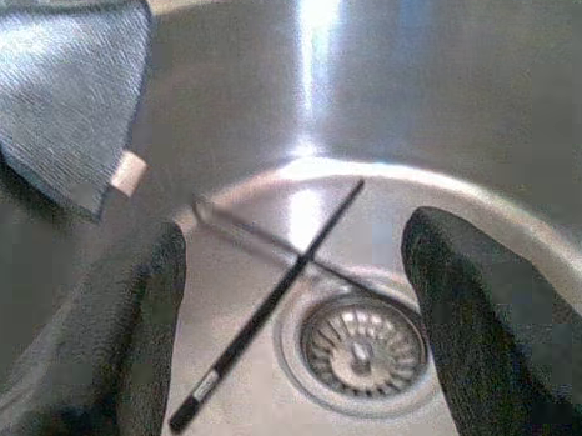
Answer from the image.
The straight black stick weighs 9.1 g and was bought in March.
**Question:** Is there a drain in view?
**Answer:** Yes, there is.

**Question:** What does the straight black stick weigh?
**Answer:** The straight black stick weighs 9.1 g.

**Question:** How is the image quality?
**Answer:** The image is grainy and a bit soft, with bright glare on the shiny metal.

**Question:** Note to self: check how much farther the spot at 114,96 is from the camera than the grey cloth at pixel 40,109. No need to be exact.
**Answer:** 5 centimetres

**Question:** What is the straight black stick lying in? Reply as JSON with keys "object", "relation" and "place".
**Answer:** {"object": "straight black stick", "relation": "in", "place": "metal sink"}

